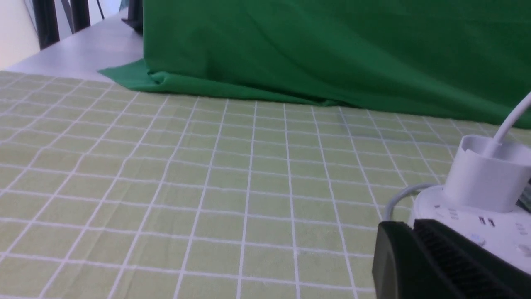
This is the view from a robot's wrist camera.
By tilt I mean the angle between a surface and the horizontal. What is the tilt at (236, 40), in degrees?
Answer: 82
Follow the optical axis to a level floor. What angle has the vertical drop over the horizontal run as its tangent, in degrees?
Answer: 29
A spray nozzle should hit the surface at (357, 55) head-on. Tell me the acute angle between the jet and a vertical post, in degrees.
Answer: 62
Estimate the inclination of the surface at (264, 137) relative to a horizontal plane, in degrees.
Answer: 0
